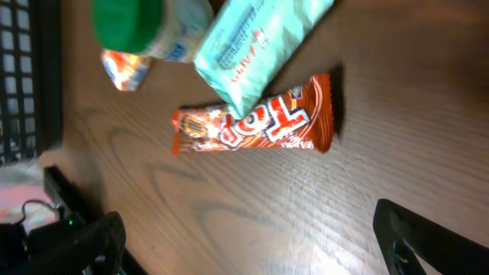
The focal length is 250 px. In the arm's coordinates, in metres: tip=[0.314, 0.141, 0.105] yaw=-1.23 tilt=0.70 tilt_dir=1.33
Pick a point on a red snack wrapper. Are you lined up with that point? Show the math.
Red snack wrapper: pixel (287, 122)
Where the gripper would land, going straight down: (329, 174)
Error right in the picture ~ -0.025 m
Error up in the picture ~ 0.040 m
Picture right, in the arm's axes = (cos(yaw), sin(yaw)) = (cos(-1.23), sin(-1.23)) = (0.334, -0.942)
Picture up, in the arm's axes = (-sin(yaw), cos(yaw)) = (0.942, 0.334)
Move = error right * picture right + error up * picture up = -0.025 * (0.334, -0.942) + 0.040 * (0.942, 0.334) = (0.029, 0.037) m
New position = tip + move = (0.314, 0.141) + (0.029, 0.037) = (0.343, 0.178) m
Distance to move = sqrt(0.029**2 + 0.037**2) = 0.047 m
Lined up (within 0.02 m)? 0.047 >= 0.02, so no
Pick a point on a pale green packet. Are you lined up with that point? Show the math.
Pale green packet: pixel (260, 29)
Where the gripper would land, going straight down: (329, 174)
Error right in the picture ~ -0.038 m
Error up in the picture ~ 0.104 m
Picture right, in the arm's axes = (cos(yaw), sin(yaw)) = (cos(-1.23), sin(-1.23)) = (0.334, -0.942)
Picture up, in the arm's axes = (-sin(yaw), cos(yaw)) = (0.942, 0.334)
Move = error right * picture right + error up * picture up = -0.038 * (0.334, -0.942) + 0.104 * (0.942, 0.334) = (0.085, 0.071) m
New position = tip + move = (0.314, 0.141) + (0.085, 0.071) = (0.399, 0.212) m
Distance to move = sqrt(0.085**2 + 0.071**2) = 0.111 m
Lined up (within 0.02 m)? 0.111 >= 0.02, so no
